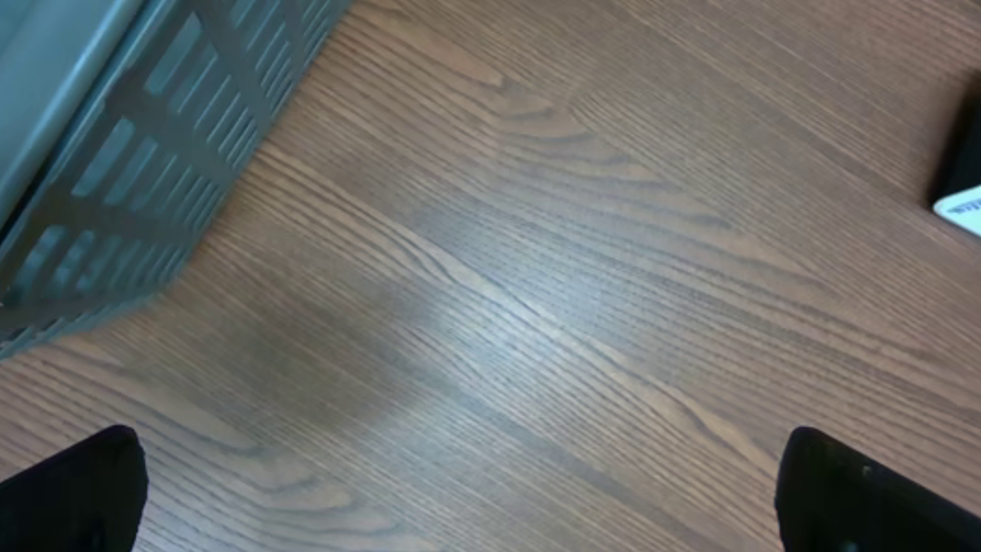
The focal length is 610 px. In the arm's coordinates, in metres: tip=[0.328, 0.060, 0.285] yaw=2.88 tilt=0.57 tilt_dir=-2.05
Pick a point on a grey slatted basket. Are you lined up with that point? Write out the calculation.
Grey slatted basket: at (36, 202)
Spot straight below the gripper: (383, 345)
Offset right in the picture ≈ -0.093 m
Offset up in the picture ≈ 0.049 m
Picture right, in the arm's axes = (cos(yaw), sin(yaw)) = (cos(2.88), sin(2.88)) = (-0.966, 0.259)
Picture up, in the arm's axes = (-sin(yaw), cos(yaw)) = (-0.259, -0.966)
Move = offset right × picture right + offset up × picture up = -0.093 × (-0.966, 0.259) + 0.049 × (-0.259, -0.966) = (0.077, -0.071) m
Goal = tip + move = (0.328, 0.060) + (0.077, -0.071) = (0.405, -0.011) m
Distance to move = √(0.077² + (-0.071)²) = 0.105 m
Lined up (within 0.02 m)? 0.105 ≥ 0.02, so no
